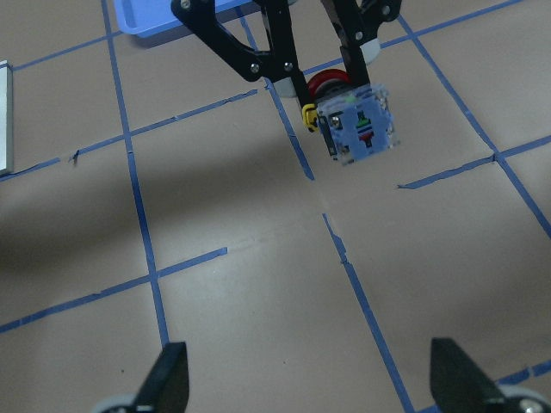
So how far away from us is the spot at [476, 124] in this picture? Around 54.8 centimetres.
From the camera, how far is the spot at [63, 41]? Around 74.4 centimetres.
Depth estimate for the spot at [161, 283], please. Around 51.2 centimetres.
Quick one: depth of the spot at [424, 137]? Around 55.0 centimetres.
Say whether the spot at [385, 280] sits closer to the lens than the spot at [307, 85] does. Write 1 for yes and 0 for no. 0
